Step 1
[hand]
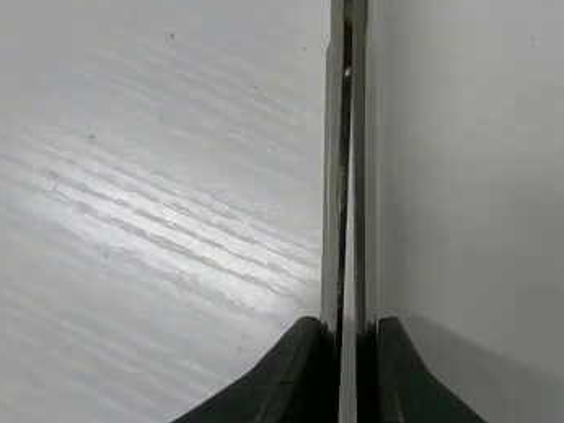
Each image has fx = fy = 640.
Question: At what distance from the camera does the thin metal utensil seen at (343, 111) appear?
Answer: Looks like 16.4 centimetres.

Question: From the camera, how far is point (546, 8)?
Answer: 15.8 centimetres.

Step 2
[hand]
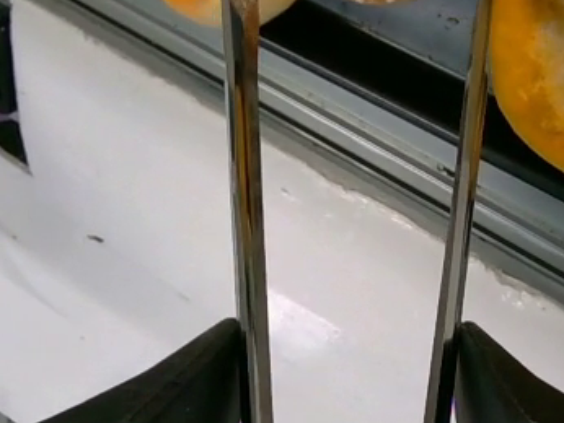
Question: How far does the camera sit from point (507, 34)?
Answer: It's roughly 19.7 centimetres from the lens.

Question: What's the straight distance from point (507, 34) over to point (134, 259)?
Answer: I'd say 30.6 centimetres.

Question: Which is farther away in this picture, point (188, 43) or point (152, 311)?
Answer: My answer is point (152, 311).

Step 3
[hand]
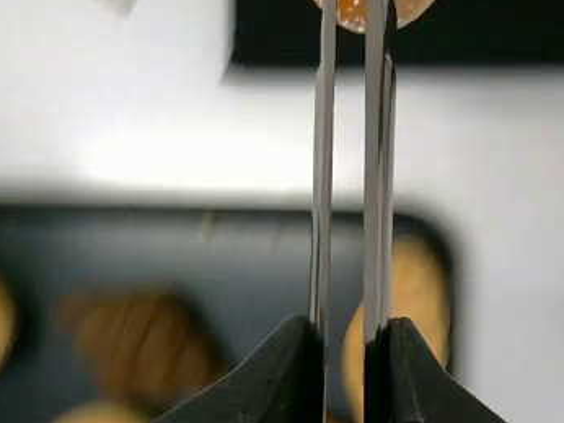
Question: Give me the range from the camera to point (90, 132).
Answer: Looks like 44.8 centimetres.

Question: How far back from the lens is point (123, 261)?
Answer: It's about 43.8 centimetres away.

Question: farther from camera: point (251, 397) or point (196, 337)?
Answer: I think point (196, 337).

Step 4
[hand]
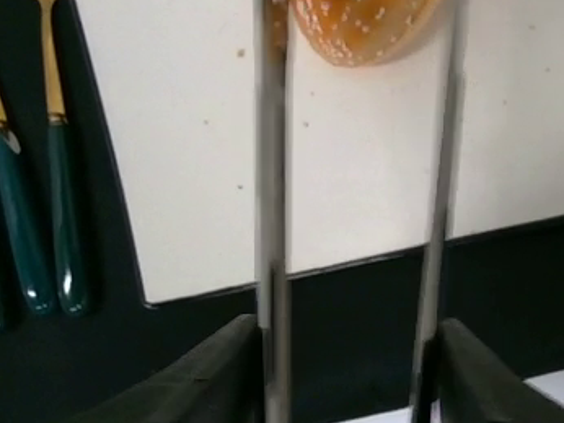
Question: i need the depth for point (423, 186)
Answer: Around 23.1 centimetres.

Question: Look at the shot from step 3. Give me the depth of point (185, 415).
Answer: Roughly 9.0 centimetres.

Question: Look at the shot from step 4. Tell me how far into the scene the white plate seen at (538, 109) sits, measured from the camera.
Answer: I'd say 21.7 centimetres.

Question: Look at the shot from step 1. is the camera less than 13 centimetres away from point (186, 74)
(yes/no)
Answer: no

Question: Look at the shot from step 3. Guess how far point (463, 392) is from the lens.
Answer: It's roughly 9.4 centimetres from the lens.

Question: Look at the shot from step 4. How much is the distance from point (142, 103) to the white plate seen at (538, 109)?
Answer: ~15.3 centimetres

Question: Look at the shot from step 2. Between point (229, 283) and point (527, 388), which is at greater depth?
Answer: The more distant is point (229, 283).

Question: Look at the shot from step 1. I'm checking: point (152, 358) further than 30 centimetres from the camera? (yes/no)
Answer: no

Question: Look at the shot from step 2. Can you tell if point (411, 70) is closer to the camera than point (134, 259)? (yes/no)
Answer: yes

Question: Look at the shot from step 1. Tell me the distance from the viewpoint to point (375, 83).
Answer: Point (375, 83) sits about 16.4 centimetres away.

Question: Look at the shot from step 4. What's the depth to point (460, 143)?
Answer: Close to 22.7 centimetres.

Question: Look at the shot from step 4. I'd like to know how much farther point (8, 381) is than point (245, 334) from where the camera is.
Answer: 17.0 centimetres farther.

